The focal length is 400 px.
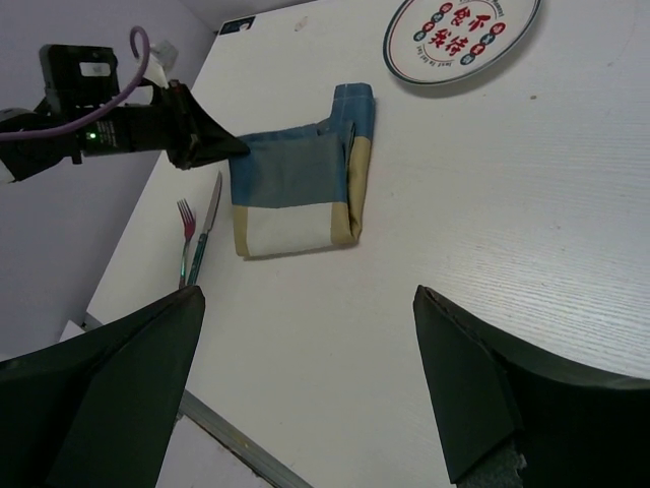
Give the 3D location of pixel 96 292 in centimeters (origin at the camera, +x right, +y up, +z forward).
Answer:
(-46.8, -8.6, 80.9)

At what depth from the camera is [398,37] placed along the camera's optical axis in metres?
0.57

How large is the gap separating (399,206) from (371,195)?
0.05 m

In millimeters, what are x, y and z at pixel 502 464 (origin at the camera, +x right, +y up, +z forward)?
(35, -42, 78)

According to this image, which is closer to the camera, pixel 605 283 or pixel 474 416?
pixel 474 416

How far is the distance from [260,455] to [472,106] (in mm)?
488

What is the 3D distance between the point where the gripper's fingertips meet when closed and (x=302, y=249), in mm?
382

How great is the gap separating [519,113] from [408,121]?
0.439ft

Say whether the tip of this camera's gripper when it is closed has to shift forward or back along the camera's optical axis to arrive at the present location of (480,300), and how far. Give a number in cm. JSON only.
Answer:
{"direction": "forward", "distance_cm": 24.4}

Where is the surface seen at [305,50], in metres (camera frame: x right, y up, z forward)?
(-0.035, 0.351, 0.695)

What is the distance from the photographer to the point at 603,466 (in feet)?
0.18

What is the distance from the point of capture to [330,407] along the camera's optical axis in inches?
17.36

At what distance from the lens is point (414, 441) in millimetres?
382

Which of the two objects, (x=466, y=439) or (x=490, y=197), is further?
(x=490, y=197)

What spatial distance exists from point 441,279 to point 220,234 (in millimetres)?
375

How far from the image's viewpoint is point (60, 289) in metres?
0.80

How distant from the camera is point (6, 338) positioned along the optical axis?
2.435ft

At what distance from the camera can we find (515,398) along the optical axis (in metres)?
0.07

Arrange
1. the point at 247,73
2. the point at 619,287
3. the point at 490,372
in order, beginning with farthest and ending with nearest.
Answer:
the point at 247,73 > the point at 619,287 > the point at 490,372

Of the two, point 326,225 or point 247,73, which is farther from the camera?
point 247,73

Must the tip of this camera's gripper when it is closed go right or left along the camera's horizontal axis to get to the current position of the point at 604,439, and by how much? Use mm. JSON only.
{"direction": "right", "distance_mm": 45}

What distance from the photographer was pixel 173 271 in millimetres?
686

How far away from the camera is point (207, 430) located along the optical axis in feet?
1.72

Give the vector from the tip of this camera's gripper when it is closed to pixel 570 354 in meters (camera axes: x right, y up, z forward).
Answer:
(0.217, -0.073, 0.189)

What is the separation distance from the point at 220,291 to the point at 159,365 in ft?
1.66

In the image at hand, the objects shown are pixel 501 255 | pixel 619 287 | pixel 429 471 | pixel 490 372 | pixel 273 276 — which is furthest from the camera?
pixel 273 276

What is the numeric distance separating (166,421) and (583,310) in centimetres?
35.4
